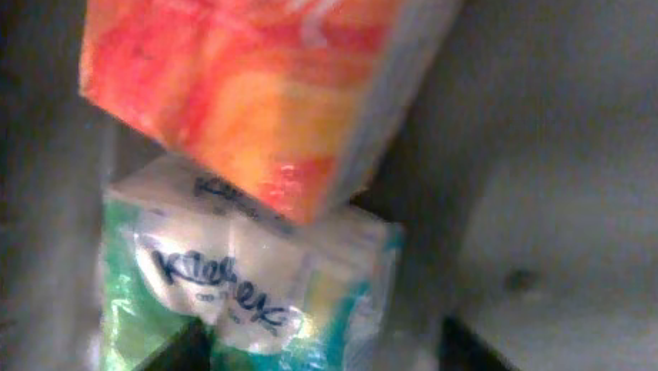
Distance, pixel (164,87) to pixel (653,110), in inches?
2.9 in
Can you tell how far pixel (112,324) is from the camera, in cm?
9.4 cm
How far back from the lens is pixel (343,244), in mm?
77 mm
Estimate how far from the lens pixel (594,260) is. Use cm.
7.8 cm
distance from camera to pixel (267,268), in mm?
78 mm
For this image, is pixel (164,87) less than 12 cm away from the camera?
yes
